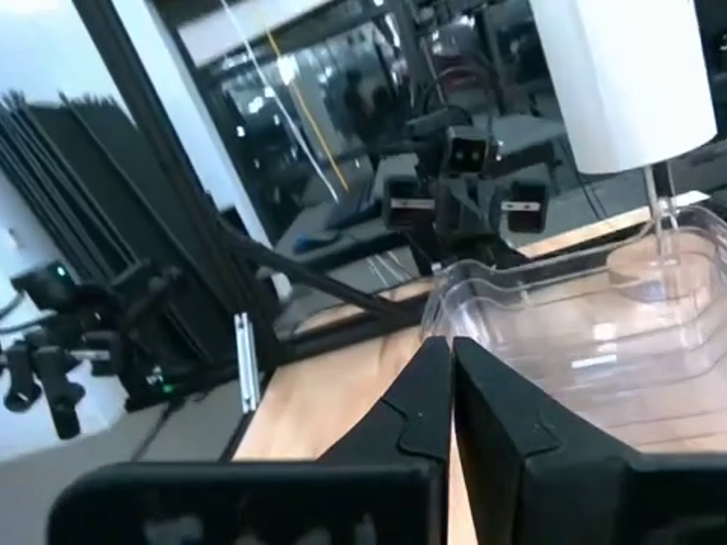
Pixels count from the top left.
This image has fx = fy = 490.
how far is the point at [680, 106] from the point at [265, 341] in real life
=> 66.5cm.
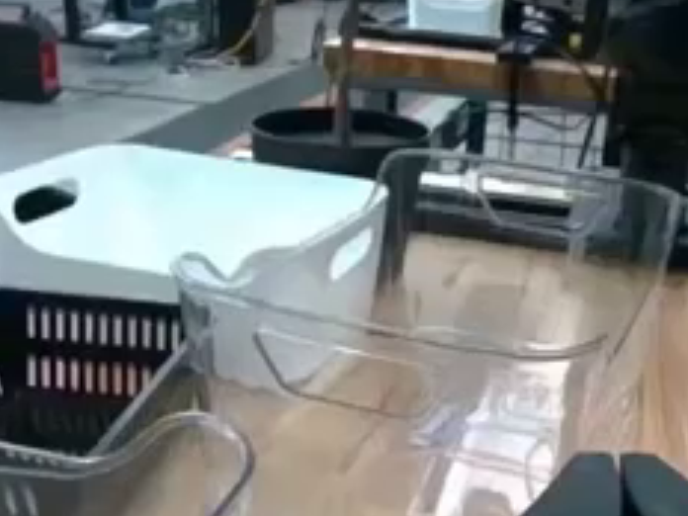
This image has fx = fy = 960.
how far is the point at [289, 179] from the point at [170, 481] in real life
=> 23.5cm.
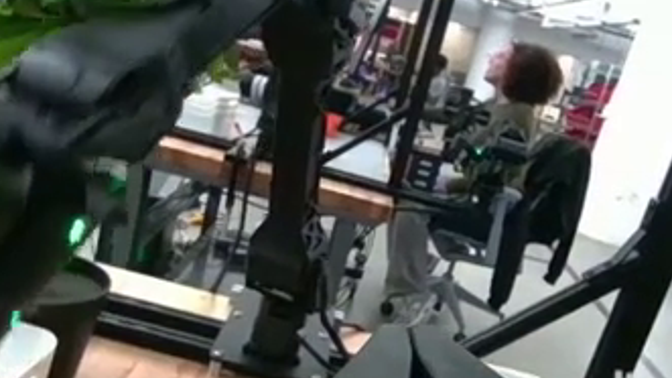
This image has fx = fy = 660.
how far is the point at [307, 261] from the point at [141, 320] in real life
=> 21.8cm.
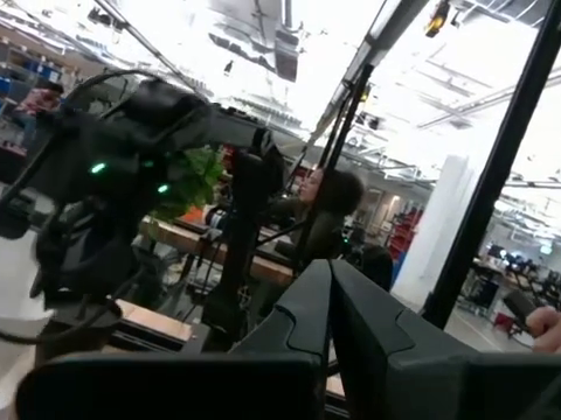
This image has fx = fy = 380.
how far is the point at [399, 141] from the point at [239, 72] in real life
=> 254.0cm.
